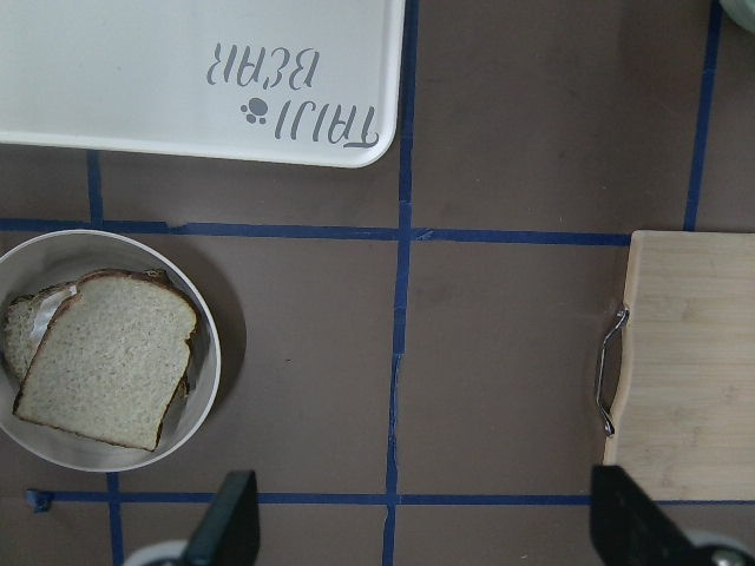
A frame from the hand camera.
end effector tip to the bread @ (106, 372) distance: 35.9 cm
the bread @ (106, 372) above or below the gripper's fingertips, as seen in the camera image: above
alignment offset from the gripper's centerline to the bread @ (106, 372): left 23.0 cm / down 4.4 cm
